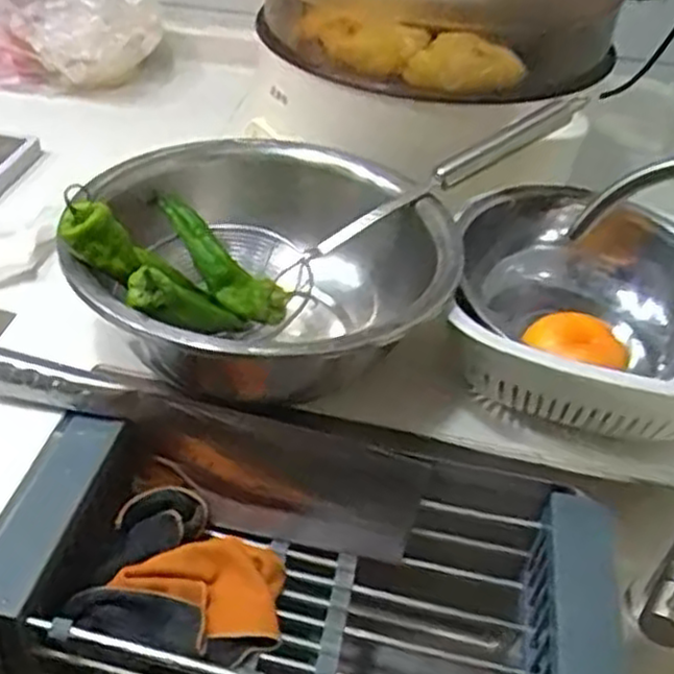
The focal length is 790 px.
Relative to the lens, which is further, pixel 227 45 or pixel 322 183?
pixel 227 45

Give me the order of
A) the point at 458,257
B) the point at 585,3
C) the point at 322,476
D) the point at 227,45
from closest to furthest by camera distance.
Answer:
the point at 458,257 < the point at 322,476 < the point at 585,3 < the point at 227,45

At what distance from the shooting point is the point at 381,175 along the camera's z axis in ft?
2.211

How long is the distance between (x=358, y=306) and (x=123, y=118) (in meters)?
0.486

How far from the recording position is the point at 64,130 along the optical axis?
0.986 m

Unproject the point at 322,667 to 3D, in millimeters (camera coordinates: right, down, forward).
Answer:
(-9, 221, 512)

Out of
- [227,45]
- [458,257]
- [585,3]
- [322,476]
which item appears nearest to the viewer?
[458,257]

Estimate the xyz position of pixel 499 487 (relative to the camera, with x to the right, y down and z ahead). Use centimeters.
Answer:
(11.8, 11.2, 58.9)

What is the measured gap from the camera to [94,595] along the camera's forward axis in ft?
1.576

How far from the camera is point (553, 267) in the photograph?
70.1cm

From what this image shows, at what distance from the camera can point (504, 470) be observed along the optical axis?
0.578m

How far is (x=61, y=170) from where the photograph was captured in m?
1.004

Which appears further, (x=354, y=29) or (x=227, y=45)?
(x=227, y=45)

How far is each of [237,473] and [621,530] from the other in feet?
0.960

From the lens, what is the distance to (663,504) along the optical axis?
1.758 feet

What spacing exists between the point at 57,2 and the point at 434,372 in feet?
2.127

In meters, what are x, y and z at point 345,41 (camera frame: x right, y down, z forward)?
(0.005, -0.262, 0.733)

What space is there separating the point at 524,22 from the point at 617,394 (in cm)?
38.3

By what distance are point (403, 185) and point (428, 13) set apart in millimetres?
139

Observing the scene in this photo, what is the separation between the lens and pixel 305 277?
0.656 metres

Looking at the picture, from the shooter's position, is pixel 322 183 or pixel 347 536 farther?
pixel 322 183

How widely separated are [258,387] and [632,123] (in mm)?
642

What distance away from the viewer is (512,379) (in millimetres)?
565
